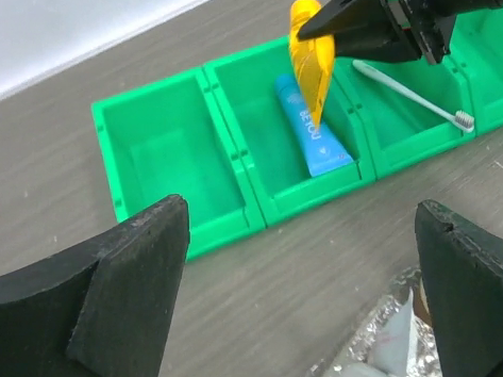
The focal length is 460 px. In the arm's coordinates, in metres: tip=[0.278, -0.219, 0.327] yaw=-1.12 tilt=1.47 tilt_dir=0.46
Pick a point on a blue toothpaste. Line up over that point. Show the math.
Blue toothpaste: at (325, 154)
Where the gripper would land: (317, 370)
Offset right in the picture ≈ 0.011 m
Offset up in the picture ≈ 0.191 m
Picture right, in the arm's axes = (cos(yaw), sin(yaw)) = (cos(-1.12), sin(-1.12)) = (0.436, -0.900)
Picture up, in the arm's axes = (-sin(yaw), cos(yaw)) = (0.900, 0.436)
Move = offset right × picture right + offset up × picture up = 0.011 × (0.436, -0.900) + 0.191 × (0.900, 0.436) = (0.177, 0.073) m
Target = tip + move = (0.278, -0.219) + (0.177, 0.073) = (0.455, -0.146) m
Length of the move = √(0.177² + 0.073²) = 0.191 m
Already lined up (within 0.02 m)? 0.191 ≥ 0.02, so no
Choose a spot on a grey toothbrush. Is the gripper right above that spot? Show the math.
Grey toothbrush: at (463, 120)
Where the gripper would land: (317, 370)
Offset right in the picture ≈ 0.151 m
Offset up in the picture ≈ 0.220 m
Picture right, in the arm's axes = (cos(yaw), sin(yaw)) = (cos(-1.12), sin(-1.12)) = (0.436, -0.900)
Picture up, in the arm's axes = (-sin(yaw), cos(yaw)) = (0.900, 0.436)
Move = offset right × picture right + offset up × picture up = 0.151 × (0.436, -0.900) + 0.220 × (0.900, 0.436) = (0.264, -0.040) m
Target = tip + move = (0.278, -0.219) + (0.264, -0.040) = (0.542, -0.259) m
Length of the move = √(0.264² + (-0.040)²) = 0.267 m
Lined up (within 0.02 m)? 0.267 ≥ 0.02, so no
